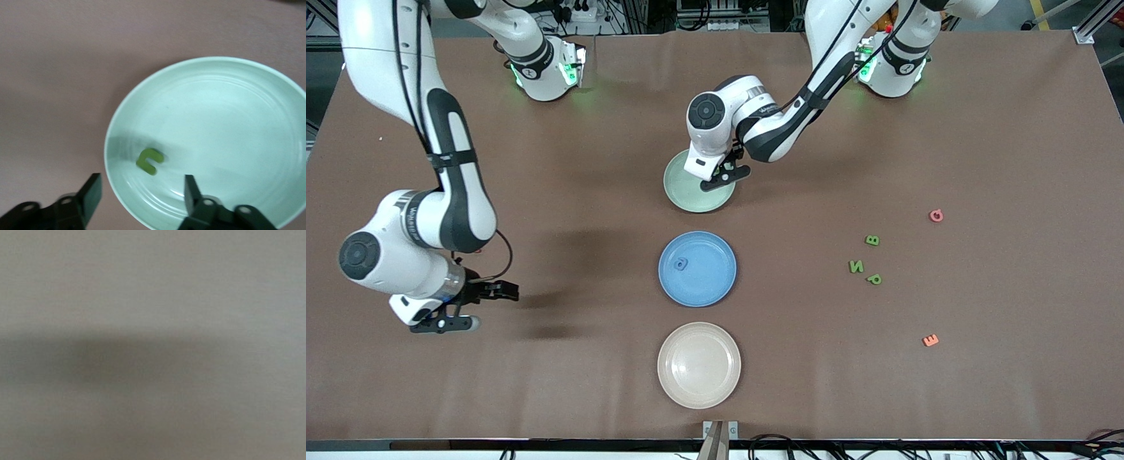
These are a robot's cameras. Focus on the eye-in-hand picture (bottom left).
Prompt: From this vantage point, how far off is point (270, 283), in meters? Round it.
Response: 0.25

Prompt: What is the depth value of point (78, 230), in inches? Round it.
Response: 10

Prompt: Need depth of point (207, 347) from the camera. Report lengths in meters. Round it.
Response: 0.25

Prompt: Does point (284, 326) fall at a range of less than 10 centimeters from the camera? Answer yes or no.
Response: No

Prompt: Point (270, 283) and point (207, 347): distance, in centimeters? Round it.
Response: 5

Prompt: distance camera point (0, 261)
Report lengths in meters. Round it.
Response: 0.27

